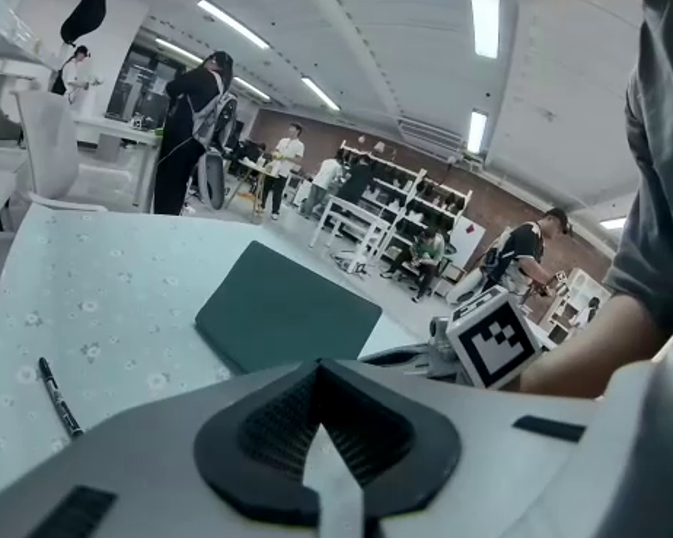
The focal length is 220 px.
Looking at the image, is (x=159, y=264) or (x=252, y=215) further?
(x=252, y=215)

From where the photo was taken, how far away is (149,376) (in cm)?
18.4

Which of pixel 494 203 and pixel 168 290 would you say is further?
pixel 494 203

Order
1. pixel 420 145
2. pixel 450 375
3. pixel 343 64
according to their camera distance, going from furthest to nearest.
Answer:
pixel 420 145 > pixel 343 64 > pixel 450 375

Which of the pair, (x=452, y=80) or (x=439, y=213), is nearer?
(x=452, y=80)

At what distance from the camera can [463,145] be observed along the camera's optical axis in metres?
3.41

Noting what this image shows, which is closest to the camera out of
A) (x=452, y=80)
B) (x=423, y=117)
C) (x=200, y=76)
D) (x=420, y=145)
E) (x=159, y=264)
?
(x=159, y=264)

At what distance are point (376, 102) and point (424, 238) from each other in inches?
113.87

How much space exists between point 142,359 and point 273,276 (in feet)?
0.64

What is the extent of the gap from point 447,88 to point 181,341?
146.84 inches

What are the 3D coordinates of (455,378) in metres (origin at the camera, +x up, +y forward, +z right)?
(-0.092, 0.167, 0.100)

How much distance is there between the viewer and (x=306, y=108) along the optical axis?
4.42 m

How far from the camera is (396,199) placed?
4291 millimetres

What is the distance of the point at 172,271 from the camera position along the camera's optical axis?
0.34 metres

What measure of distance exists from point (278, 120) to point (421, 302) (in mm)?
5102

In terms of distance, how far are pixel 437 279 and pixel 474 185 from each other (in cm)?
205.5

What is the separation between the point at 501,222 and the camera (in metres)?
3.77

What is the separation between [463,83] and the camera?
206.1 centimetres

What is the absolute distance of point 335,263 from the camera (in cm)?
299.6

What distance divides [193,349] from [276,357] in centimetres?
11.2

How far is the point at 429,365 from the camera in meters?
0.20

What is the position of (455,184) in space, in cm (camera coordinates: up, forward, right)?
(162.7, 395.0, 238.7)

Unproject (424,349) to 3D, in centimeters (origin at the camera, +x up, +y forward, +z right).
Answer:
(-9.2, 24.2, 10.1)
